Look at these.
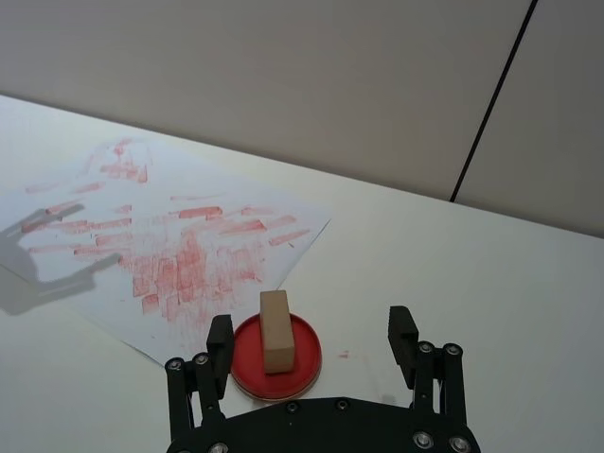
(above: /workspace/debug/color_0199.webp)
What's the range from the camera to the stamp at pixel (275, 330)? The depth is 234mm.
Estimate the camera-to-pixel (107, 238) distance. I'd say 341mm.
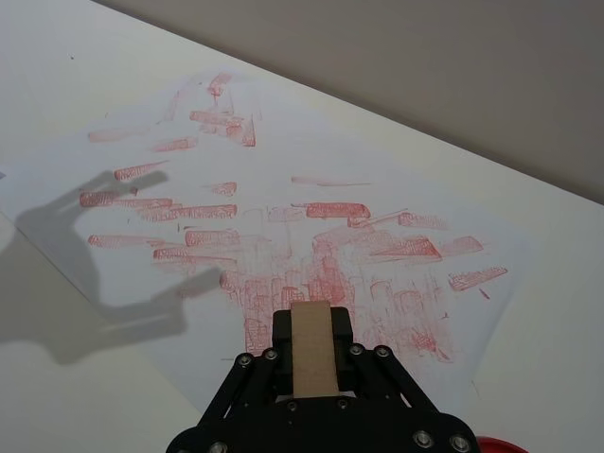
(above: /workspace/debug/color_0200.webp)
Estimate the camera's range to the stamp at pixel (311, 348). About 147mm.
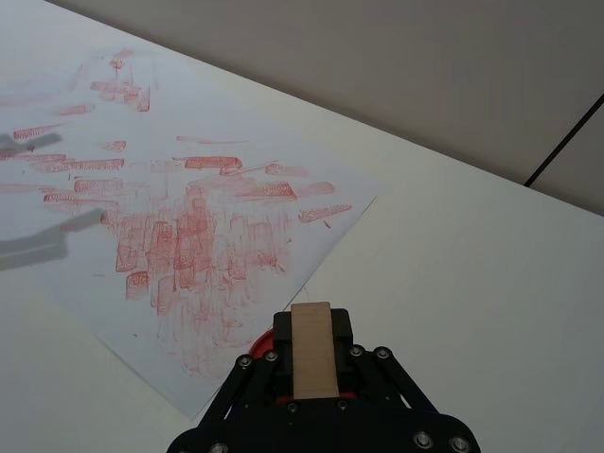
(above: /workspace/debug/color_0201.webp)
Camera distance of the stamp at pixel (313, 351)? It's roughly 145mm from the lens.
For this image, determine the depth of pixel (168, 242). Pixel (168, 242) sits about 243mm away.
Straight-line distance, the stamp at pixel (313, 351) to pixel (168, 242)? Roughly 140mm in a straight line.
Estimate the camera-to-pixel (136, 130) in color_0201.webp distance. The depth is 300mm.
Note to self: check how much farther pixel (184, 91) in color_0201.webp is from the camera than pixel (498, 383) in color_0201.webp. Close to 121mm.
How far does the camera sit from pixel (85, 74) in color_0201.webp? About 333mm.
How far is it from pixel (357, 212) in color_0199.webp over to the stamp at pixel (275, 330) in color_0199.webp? Around 191mm, point to point.
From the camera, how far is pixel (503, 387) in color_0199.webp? Estimated at 262mm.
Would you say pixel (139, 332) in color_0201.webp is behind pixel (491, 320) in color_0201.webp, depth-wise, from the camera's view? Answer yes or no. no
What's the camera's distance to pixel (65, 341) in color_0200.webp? The depth is 182mm.
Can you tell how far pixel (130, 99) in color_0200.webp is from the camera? About 295mm from the camera.
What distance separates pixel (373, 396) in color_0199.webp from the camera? I'd say 250mm.
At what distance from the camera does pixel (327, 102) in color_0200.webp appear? I'd say 323mm.
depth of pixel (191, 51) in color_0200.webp About 351mm from the camera.
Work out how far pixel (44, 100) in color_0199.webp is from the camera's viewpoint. Pixel (44, 100) in color_0199.webp sits about 523mm away.
